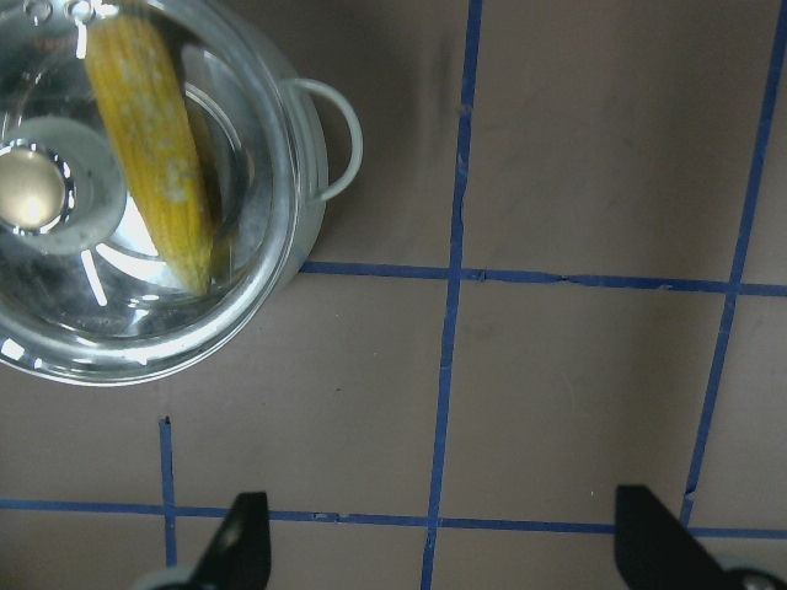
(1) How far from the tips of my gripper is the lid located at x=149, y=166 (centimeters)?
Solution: 29.5cm
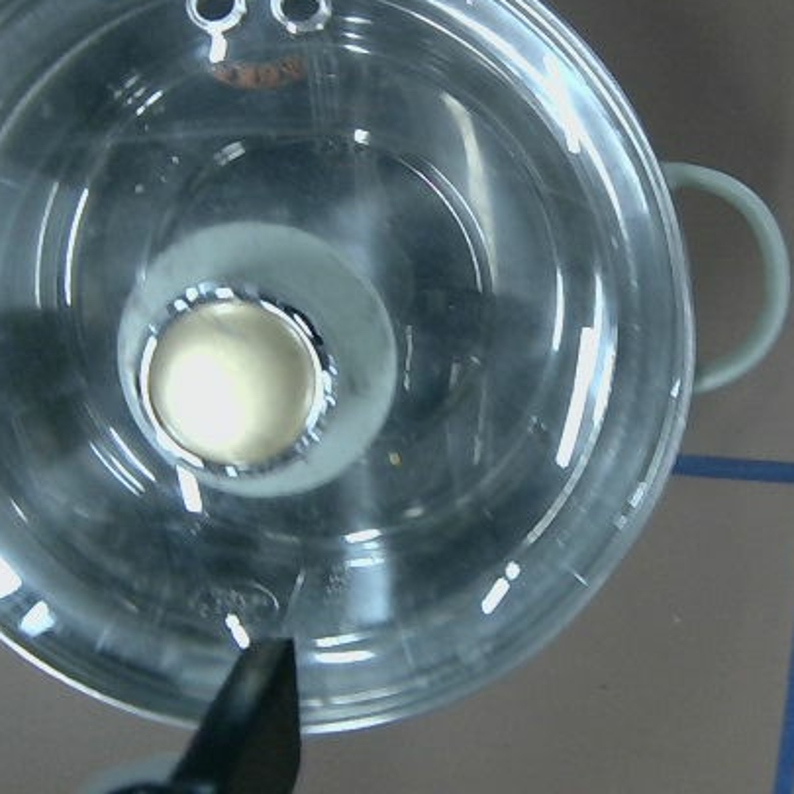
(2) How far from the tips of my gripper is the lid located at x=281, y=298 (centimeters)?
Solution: 10.5cm
